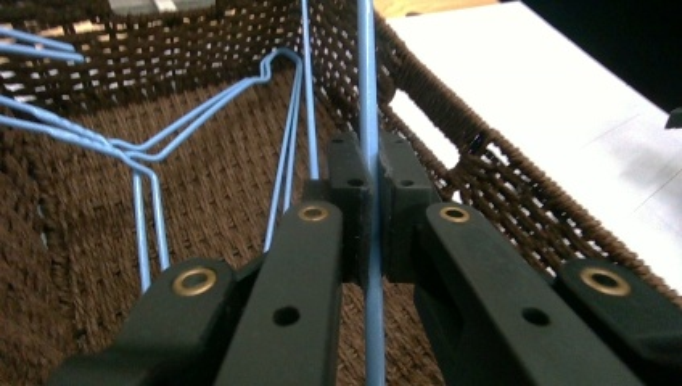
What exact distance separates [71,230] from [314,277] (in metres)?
0.24

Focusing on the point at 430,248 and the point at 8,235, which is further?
the point at 8,235

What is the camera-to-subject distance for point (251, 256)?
25.1 centimetres

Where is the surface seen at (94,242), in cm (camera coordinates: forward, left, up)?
(23.0, 16.4, -3.3)

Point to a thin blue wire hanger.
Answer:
(369,121)

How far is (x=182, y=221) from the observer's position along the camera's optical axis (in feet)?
0.83

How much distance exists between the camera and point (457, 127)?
0.24 m

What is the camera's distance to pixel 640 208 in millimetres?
405

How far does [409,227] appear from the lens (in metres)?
0.09

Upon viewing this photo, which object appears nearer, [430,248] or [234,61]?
[430,248]

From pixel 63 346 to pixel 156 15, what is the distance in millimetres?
241

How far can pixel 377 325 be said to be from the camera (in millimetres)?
98

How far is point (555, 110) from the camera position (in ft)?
1.58

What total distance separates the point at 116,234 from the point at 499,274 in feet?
0.83

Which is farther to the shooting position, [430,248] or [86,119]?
[86,119]

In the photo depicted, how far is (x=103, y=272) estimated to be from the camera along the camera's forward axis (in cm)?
22.1

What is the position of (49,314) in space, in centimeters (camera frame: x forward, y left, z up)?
(17.9, 15.1, -6.3)

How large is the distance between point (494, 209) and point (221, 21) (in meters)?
0.28
